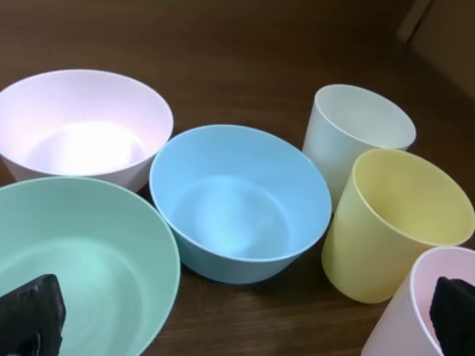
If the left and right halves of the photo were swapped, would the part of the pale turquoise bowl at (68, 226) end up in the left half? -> No
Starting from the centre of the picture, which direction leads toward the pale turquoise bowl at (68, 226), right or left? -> Left
